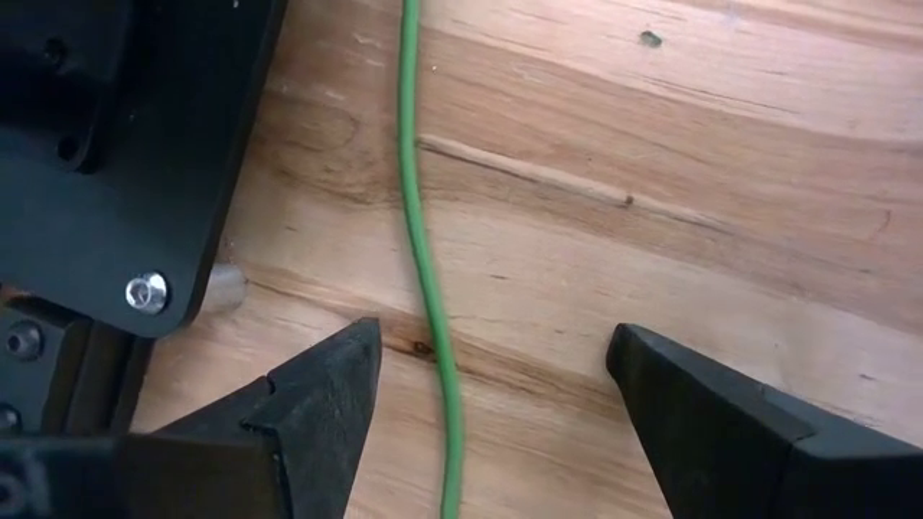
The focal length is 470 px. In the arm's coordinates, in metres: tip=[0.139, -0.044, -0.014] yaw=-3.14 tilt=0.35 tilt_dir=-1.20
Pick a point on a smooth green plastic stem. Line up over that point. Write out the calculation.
Smooth green plastic stem: at (430, 274)
Spot straight below the gripper: (508, 344)
Offset right in the image: about -0.019 m
Offset up in the image: about 0.016 m
Image right, in the arm's axes = (cos(yaw), sin(yaw)) = (cos(-3.14), sin(-3.14)) = (-1.000, -0.002)
Image up, in the arm's axes = (-sin(yaw), cos(yaw)) = (0.002, -1.000)
Move = offset right * image right + offset up * image up = -0.019 * (-1.000, -0.002) + 0.016 * (0.002, -1.000) = (0.019, -0.016) m
Goal = tip + move = (0.139, -0.044) + (0.019, -0.016) = (0.158, -0.060) m
Length of the move = sqrt(0.019^2 + (-0.016)^2) = 0.025 m
Lined up before the move (within 0.02 m)? 0.025 >= 0.02, so no
